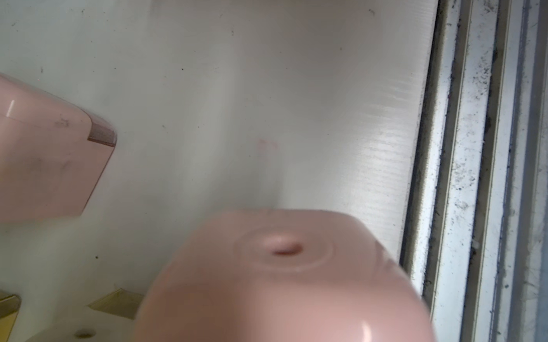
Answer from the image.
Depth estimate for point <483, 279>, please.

179 millimetres or so.

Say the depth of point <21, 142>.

About 127 millimetres from the camera.

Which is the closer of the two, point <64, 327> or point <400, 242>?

Point <64, 327>, it seems.

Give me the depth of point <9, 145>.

About 123 millimetres from the camera.

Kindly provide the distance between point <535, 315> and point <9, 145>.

Approximately 322 millimetres.

